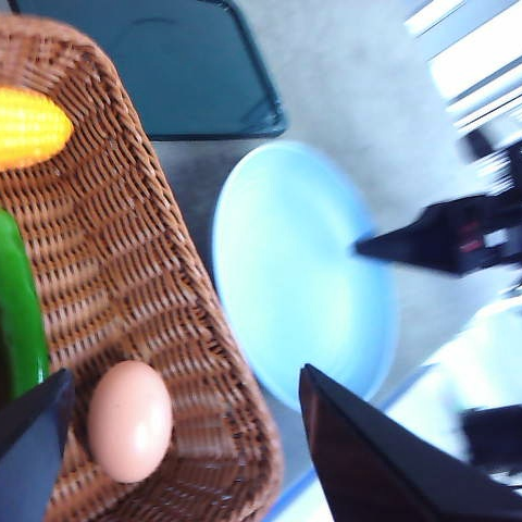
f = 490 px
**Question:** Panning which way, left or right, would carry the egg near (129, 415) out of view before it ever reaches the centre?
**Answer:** right

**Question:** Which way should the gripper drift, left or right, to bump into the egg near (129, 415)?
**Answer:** left

